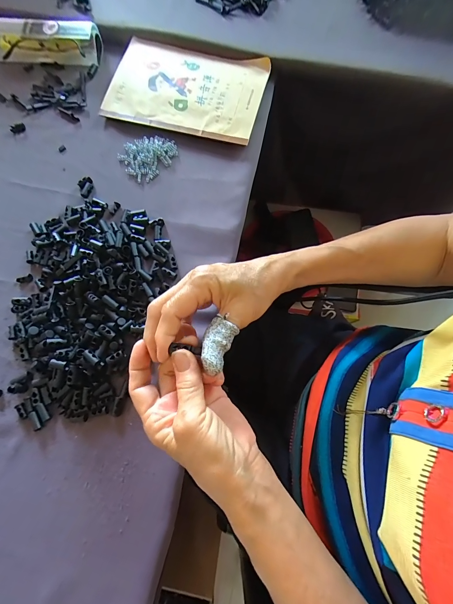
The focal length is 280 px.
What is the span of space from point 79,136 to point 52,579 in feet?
1.634

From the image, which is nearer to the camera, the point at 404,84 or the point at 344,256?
the point at 344,256

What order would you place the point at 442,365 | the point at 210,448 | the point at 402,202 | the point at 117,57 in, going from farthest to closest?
1. the point at 402,202
2. the point at 117,57
3. the point at 442,365
4. the point at 210,448

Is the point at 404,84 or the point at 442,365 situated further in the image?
the point at 404,84

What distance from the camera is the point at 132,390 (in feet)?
0.748

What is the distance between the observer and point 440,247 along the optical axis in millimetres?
285

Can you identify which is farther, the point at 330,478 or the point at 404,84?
the point at 404,84

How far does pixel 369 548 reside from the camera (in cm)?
22.8

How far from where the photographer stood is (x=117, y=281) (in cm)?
30.3

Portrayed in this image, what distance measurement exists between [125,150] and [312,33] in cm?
36.3

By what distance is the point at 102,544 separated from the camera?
0.256 meters

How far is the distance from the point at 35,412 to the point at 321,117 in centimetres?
57.9

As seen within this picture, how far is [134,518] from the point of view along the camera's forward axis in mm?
262

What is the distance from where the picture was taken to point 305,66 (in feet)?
1.273

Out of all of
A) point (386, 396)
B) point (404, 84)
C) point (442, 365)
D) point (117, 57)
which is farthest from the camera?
point (117, 57)

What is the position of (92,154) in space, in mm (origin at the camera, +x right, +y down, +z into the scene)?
(-179, -197, 369)

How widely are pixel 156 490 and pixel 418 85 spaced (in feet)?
1.923

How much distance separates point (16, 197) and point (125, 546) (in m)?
0.414

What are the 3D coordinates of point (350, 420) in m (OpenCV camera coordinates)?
(0.122, 0.117, 0.270)

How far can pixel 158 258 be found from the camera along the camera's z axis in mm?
322

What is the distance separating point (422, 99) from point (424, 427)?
1.437 feet

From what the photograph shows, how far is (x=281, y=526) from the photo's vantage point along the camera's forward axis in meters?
0.198

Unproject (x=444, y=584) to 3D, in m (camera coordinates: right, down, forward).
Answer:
(0.119, 0.154, 0.150)
